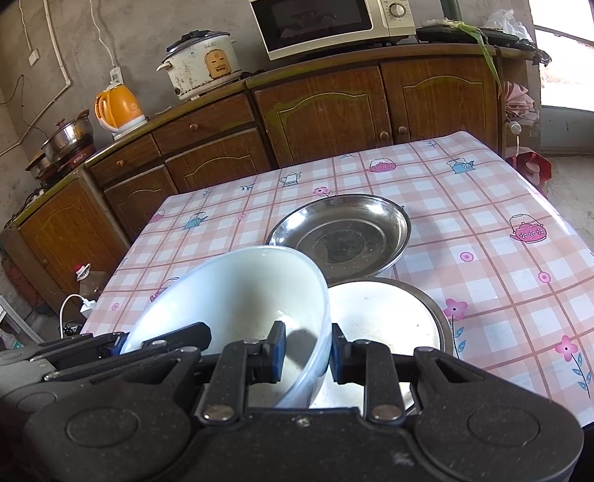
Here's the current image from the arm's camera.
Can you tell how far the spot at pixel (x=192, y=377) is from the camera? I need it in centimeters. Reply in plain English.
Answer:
From the lens, the spot at pixel (x=192, y=377) is about 7.5cm away.
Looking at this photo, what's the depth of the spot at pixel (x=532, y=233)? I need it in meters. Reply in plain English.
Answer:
The distance from the camera to the spot at pixel (x=532, y=233) is 0.308m.
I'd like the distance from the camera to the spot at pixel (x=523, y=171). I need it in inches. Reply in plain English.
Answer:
The depth of the spot at pixel (x=523, y=171) is 33.7in.
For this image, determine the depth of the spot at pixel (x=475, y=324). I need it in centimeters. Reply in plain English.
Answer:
The z-distance from the camera to the spot at pixel (x=475, y=324) is 25.1cm.
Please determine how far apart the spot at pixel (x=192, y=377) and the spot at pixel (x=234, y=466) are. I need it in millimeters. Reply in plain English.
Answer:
The estimated distance from the spot at pixel (x=234, y=466) to the spot at pixel (x=192, y=377) is 41mm.
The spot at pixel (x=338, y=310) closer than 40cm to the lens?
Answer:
Yes.
